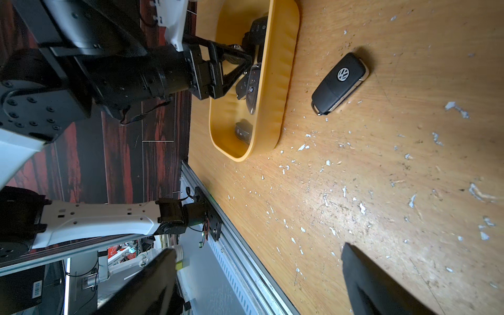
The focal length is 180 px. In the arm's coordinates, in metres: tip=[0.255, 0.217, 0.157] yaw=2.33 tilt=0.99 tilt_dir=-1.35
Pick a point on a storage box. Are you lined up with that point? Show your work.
Storage box: at (281, 90)
Spot straight below the gripper: (370, 205)
Gap right in the picture ≈ -0.113 m
Gap up in the picture ≈ 0.139 m
Picture right, in the arm's axes = (cos(yaw), sin(yaw)) = (cos(2.33), sin(2.33)) = (-0.688, 0.725)
Picture up, in the arm's axes = (-sin(yaw), cos(yaw)) = (-0.725, -0.688)
Move = gap right * picture right + gap up * picture up = -0.113 * (-0.688, 0.725) + 0.139 * (-0.725, -0.688) = (-0.023, -0.178) m
Goal = tip + move = (0.255, 0.217) + (-0.023, -0.178) = (0.232, 0.039) m
Length of the move = sqrt((-0.023)^2 + (-0.178)^2) = 0.179 m
Lined up (within 0.02 m)? 0.179 >= 0.02, so no
